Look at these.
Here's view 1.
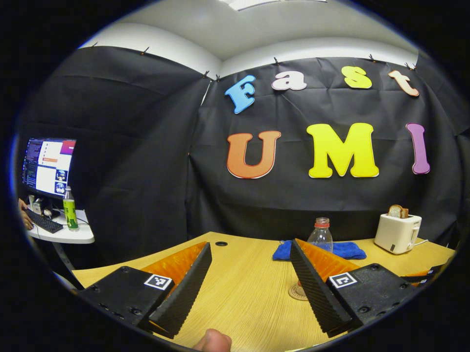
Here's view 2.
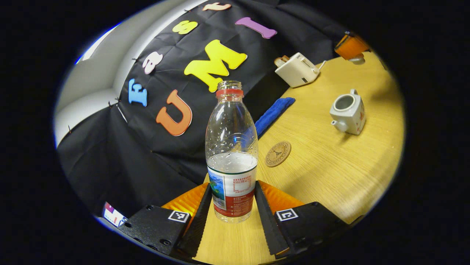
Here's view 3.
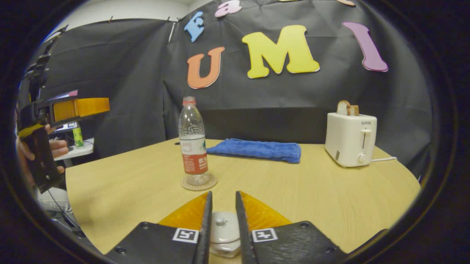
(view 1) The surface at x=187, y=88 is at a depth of 38.0 in.
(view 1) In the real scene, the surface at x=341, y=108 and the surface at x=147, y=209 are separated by 44.2 in, point to point.
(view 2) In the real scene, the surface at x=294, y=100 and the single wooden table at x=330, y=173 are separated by 16.3 in, point to point.
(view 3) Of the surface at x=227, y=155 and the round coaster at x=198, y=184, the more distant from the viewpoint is the surface at x=227, y=155.
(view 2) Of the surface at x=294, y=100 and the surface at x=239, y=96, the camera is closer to the surface at x=239, y=96.
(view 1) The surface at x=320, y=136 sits 24.2 in from the camera.
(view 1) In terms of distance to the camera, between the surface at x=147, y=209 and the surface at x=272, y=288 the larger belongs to the surface at x=147, y=209.
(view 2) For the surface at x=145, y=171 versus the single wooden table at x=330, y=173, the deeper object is the surface at x=145, y=171.
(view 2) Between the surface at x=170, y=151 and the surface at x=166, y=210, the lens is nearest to the surface at x=166, y=210.
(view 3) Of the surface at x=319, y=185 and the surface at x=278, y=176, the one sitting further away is the surface at x=278, y=176.
